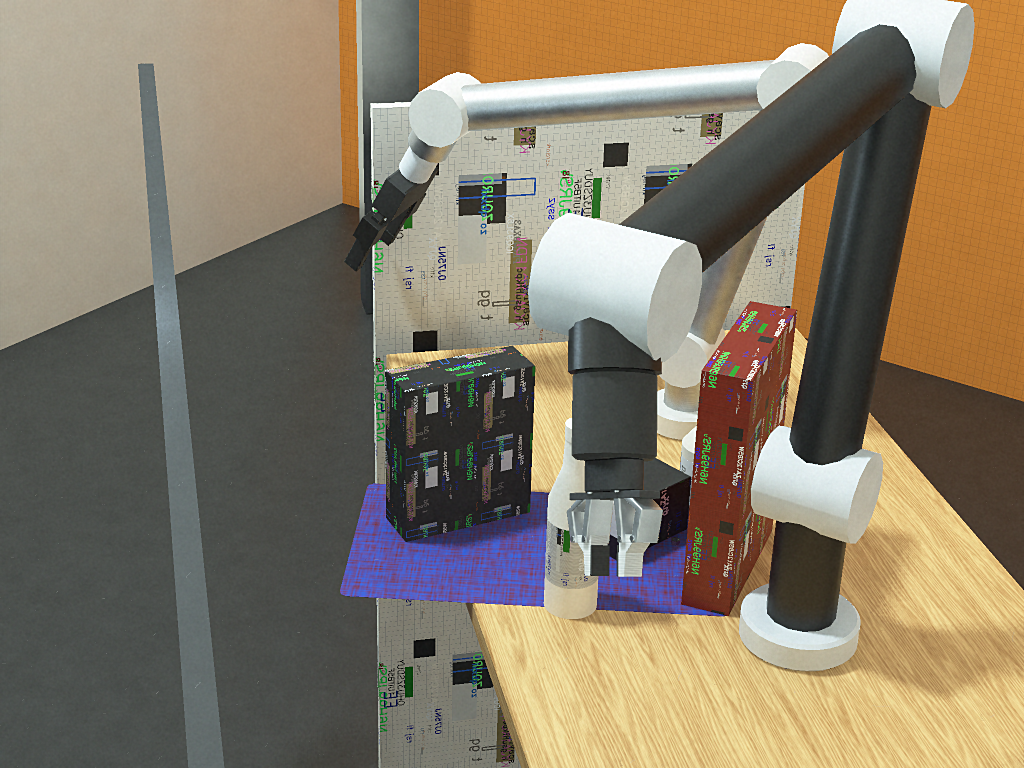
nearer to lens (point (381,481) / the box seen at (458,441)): The box seen at (458,441).
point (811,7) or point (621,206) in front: Point (621,206).
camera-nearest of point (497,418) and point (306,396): Point (497,418).
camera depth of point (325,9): 5.0 m.
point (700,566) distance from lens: 1.8 m.
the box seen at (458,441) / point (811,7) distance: 2.6 m.
